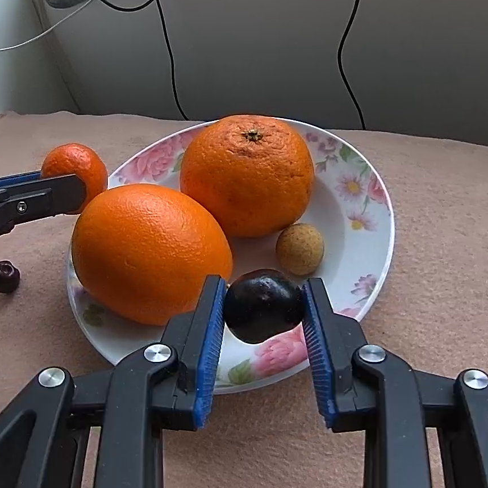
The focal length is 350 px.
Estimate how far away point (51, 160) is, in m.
0.165
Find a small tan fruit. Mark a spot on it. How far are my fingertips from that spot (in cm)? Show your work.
Where the fingertips would meet: at (262, 295), depth ≈ 12.9 cm
Small tan fruit: at (300, 243), depth ≈ 16.8 cm
Forward = object depth − fingertip depth = 16.8 − 12.9 = 3.9 cm
Right of the fingertips ≈ 1.9 cm
Down from the fingertips ≈ -1.5 cm
Distance = √(forward² + right² + down²) = √(3.9² + 1.9² + (-1.5)²) = 4.6 cm
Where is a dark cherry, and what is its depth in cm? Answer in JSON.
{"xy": [265, 305], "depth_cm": 10.5}
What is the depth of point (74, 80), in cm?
53.2
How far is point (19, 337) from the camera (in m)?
0.175
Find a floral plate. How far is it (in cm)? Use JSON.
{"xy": [350, 210], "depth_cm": 18.3}
